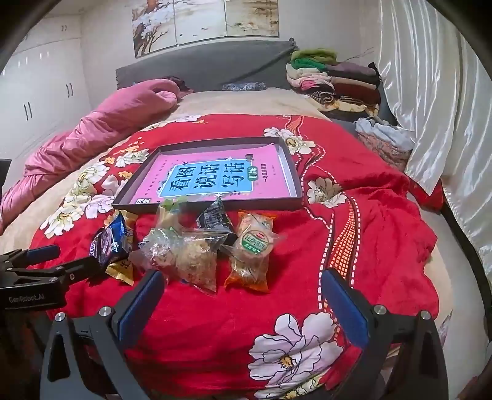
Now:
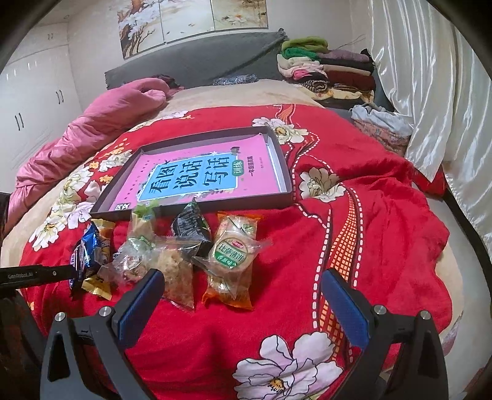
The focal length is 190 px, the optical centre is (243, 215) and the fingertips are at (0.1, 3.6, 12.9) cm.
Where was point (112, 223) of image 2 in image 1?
[134, 215]
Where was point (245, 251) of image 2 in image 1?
[266, 241]
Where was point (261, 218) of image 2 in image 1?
[276, 217]
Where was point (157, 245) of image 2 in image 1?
[185, 236]
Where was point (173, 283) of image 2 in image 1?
[201, 268]
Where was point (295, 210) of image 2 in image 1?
[304, 213]
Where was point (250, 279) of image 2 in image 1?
[267, 267]
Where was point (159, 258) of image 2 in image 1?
[188, 246]
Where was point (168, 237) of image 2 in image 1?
[195, 228]
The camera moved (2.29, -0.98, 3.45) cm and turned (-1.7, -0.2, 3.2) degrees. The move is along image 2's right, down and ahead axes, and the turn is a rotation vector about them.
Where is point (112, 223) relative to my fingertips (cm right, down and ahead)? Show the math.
Match in image 1: (134, 215)
Lens distortion: too large to triangulate
Depth by eye ≈ 22.5 cm
Right of the camera ≈ -19.0 cm
Down from the camera ≈ 1.2 cm
From the fingertips = (right, down, depth) − fingertips = (-19.0, 1.2, 22.5) − (0.1, 3.6, 12.9) = (-19.1, -2.4, 9.6) cm
Between the fingers? no
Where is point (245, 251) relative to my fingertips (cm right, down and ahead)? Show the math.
Match in image 1: (266, 241)
Lens distortion: small
Without the rotation = (266, 241) rotated by (1.7, 0.2, -3.2) degrees = (268, 234)
Disparity in x = 268 − 245 = 23 px
Pixels from centre = 268 − 243 = 25 px
Depth = (focal length × move right − pixels from centre × move ahead) ÷ disparity = (190 × 2.29 − 25 × 3.45) ÷ 23 = (435.1 − 86.25) ÷ 23 = 348.85 ÷ 23 = 15.2 cm
Right of the camera = (x − centre x) × depth ÷ focal length = (245 − 243) × 15.2 ÷ 190 = 0.2 cm
Down from the camera = (y − centre y) × depth ÷ focal length = (251 − 215) × 15.2 ÷ 190 = 2.9 cm
From the fingertips = (right, down, depth) − fingertips = (0.2, 2.9, 15.2) − (0.1, 3.6, 12.9) = (0.1, -0.7, 2.3) cm
Between the fingers? no
